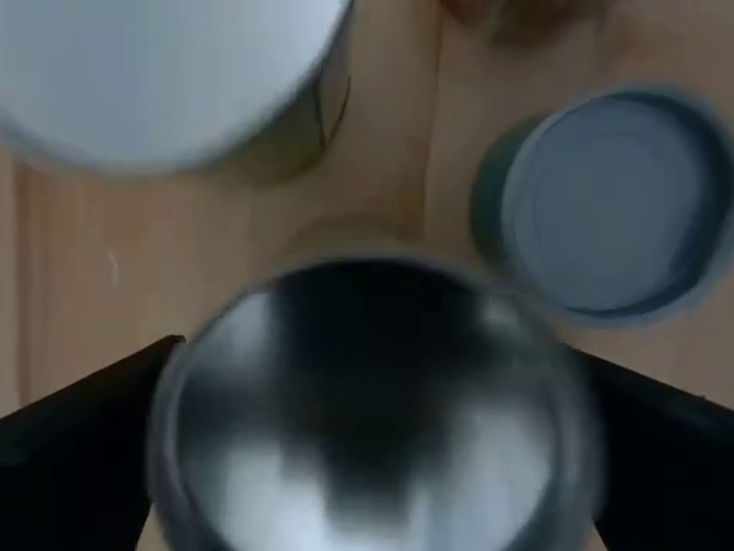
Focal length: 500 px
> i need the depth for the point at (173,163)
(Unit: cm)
Approximately 7 cm.
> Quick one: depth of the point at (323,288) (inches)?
3 in or so.
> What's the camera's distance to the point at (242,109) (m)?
0.07 m.
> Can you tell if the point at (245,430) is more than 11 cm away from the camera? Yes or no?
no
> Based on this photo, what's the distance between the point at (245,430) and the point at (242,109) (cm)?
roughly 5 cm
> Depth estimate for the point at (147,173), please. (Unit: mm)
Depth: 70 mm.
